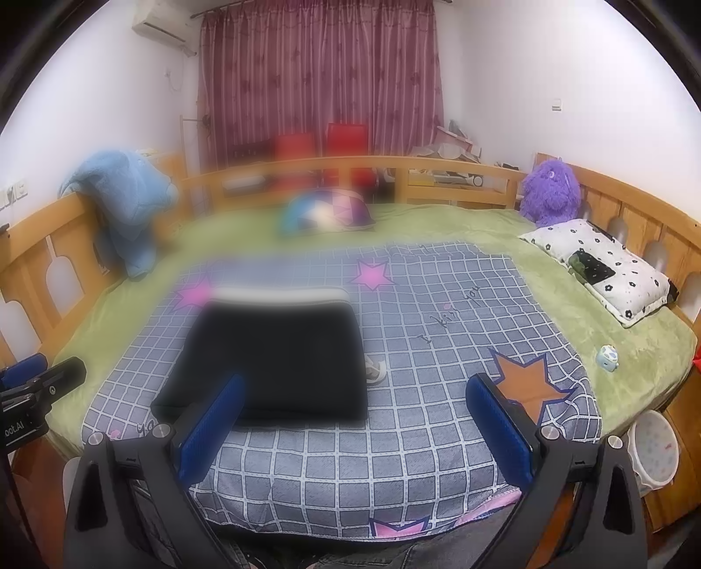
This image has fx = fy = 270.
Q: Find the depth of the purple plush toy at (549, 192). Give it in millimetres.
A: ~975 millimeters
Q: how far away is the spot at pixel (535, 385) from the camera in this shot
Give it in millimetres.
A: ~378 millimeters
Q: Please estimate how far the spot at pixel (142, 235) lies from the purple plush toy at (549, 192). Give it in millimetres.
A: ~1757 millimeters
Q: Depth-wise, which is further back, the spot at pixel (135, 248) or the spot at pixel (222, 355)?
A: the spot at pixel (135, 248)
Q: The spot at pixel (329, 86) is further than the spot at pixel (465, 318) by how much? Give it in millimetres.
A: ~1344 millimeters
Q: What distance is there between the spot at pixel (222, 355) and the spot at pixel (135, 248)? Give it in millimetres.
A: ~721 millimeters
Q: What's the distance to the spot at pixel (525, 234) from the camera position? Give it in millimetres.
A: ~1008 millimeters
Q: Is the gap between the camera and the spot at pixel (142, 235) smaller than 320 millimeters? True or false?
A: false
